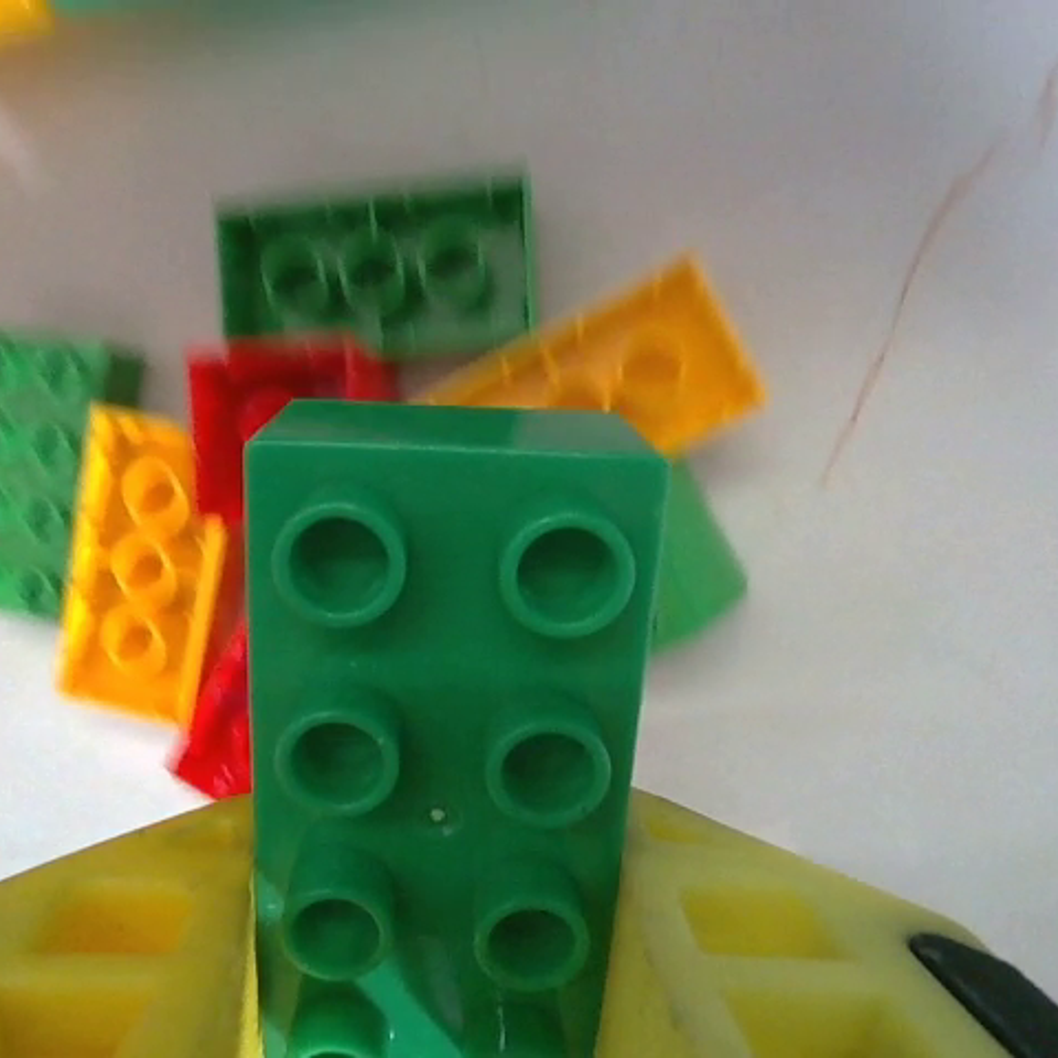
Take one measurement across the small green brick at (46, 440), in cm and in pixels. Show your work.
Physical size ≈ 6.2 cm
Edges: (20, 612), (63, 338)
Apparent size = √((63 − 20)² + (612 − 338)²) = 277 px
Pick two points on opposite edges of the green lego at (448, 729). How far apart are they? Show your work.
Physical size ≈ 3.2 cm
Edges: (254, 729), (635, 729)
Apparent size = 635 − 254 = 381 px
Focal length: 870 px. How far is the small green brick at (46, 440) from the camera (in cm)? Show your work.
Distance = focal length × physical size / apparent size = 870 × 6.2 / 277 = 19.5 cm
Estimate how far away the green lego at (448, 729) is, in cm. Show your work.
Distance = focal length × physical size / apparent size = 870 × 3.2 / 381 = 7.3 cm
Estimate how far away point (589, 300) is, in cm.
18.5
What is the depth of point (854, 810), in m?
0.18
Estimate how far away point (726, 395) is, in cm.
16.2
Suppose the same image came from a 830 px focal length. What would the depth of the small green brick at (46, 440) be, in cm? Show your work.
Distance = focal length × physical size / apparent size = 830 × 6.2 / 277 = 18.6 cm
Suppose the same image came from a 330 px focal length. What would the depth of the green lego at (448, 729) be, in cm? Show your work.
Distance = focal length × physical size / apparent size = 330 × 3.2 / 381 = 2.8 cm
